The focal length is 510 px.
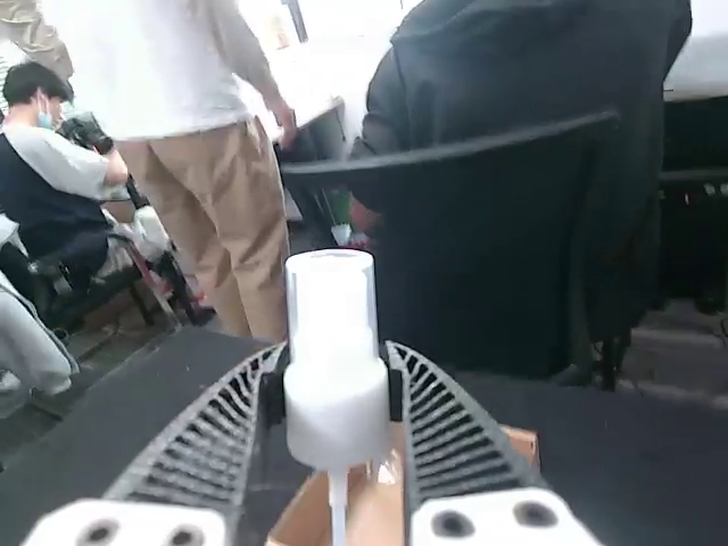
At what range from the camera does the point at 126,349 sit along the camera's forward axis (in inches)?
80.27

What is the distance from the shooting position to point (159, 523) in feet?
0.242

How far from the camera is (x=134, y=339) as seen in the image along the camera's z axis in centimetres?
209.8

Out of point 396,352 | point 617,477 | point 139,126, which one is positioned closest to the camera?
point 396,352

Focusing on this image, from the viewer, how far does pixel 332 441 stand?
12.1cm

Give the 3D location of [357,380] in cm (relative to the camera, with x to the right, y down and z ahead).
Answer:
(-0.4, 2.5, 12.0)

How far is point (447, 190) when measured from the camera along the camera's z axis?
57.1 centimetres

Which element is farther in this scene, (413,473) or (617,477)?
(617,477)

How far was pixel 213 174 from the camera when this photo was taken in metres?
0.997

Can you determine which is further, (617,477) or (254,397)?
(617,477)

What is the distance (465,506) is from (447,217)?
0.533 m

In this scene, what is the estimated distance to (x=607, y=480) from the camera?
38.3 centimetres

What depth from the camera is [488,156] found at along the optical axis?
537 mm

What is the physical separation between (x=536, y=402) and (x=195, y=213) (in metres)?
0.918

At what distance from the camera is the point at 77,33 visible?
0.900 meters

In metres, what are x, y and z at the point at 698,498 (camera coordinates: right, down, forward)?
(0.226, 0.156, 0.355)

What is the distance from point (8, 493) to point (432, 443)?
2.026ft

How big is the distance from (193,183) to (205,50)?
0.827 ft

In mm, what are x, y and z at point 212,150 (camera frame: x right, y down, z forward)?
(-305, -233, 974)

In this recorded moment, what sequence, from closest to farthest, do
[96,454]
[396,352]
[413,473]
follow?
1. [413,473]
2. [396,352]
3. [96,454]

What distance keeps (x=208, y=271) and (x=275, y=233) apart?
0.238 m

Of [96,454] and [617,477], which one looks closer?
[617,477]

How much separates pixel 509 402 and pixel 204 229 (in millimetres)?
907
